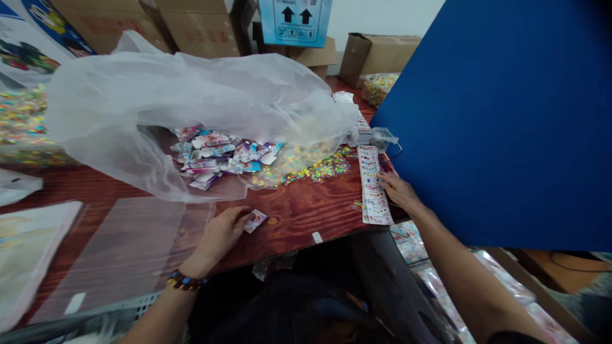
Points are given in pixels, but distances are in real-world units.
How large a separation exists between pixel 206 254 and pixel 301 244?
0.19 metres

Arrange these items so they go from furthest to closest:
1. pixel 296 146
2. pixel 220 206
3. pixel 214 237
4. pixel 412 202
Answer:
pixel 296 146, pixel 220 206, pixel 412 202, pixel 214 237

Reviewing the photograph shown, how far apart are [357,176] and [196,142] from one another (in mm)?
472

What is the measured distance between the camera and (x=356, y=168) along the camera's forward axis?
1.667 ft

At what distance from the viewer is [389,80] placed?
0.69 meters

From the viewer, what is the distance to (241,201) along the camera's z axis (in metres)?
0.40

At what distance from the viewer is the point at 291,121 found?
410 millimetres

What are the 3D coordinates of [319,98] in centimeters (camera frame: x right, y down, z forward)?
(3.3, -32.1, 50.0)

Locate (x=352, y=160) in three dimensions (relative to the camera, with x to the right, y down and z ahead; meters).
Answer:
(0.152, -0.048, 0.530)

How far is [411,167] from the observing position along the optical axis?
45.1cm

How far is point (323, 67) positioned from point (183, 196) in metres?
0.96

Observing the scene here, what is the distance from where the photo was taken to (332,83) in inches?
41.38

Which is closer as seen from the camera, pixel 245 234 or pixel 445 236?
pixel 445 236

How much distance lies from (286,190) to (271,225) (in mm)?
124

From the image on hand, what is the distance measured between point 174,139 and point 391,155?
72.8 centimetres

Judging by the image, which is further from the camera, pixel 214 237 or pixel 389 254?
pixel 389 254

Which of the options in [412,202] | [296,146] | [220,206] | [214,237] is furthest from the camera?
[296,146]

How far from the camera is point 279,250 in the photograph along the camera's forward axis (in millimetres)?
335

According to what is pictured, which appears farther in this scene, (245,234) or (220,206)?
(220,206)

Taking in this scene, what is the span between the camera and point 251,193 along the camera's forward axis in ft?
1.35

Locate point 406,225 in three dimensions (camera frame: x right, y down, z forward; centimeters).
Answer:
(29.3, 22.0, 45.2)

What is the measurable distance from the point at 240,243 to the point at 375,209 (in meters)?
0.34

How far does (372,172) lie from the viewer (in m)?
0.48
